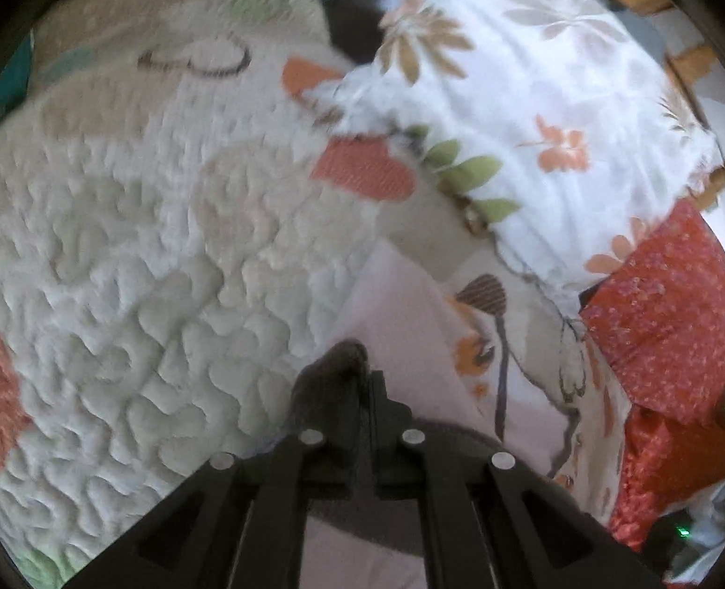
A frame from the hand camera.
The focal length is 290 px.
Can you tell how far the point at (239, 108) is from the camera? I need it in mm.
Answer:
I'd say 164 millimetres.
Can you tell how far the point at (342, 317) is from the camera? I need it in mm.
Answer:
I'd say 148 millimetres.
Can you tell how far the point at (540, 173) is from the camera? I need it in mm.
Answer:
I'd say 218 millimetres.
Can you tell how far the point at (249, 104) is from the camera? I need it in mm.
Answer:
I'd say 171 millimetres.
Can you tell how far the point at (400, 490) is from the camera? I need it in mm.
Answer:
I'd say 62 millimetres.
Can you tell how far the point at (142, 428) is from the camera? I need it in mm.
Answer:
I'd say 84 millimetres.
